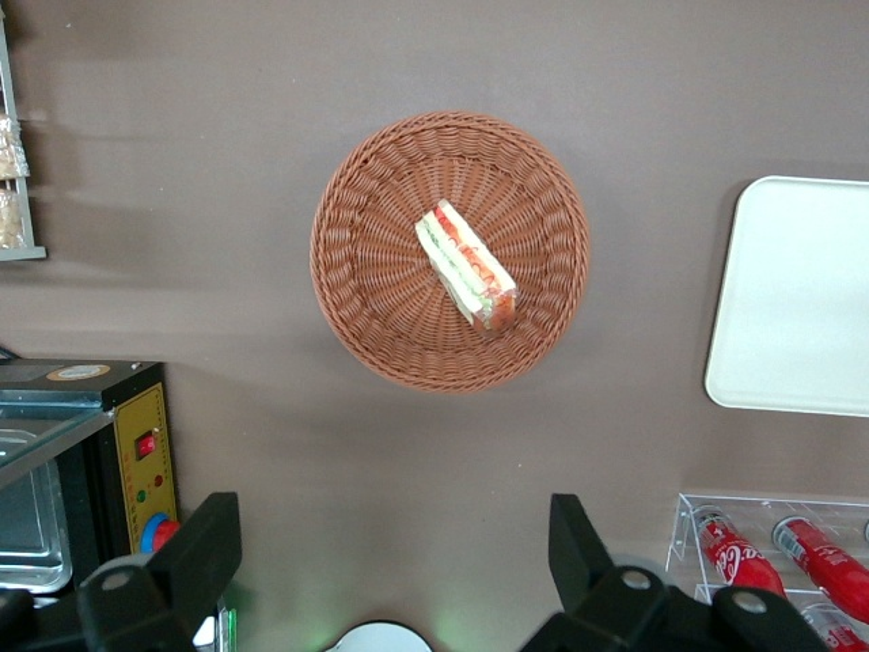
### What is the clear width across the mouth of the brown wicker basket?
Roughly 27 centimeters.

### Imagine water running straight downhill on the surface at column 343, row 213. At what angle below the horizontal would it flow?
Roughly 58 deg.

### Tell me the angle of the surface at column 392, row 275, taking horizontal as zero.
Roughly 3 deg.

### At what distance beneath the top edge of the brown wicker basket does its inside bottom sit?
Roughly 4 centimeters.

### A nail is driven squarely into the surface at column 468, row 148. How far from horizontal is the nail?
Roughly 36 deg.

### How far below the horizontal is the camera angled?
Roughly 78 deg.

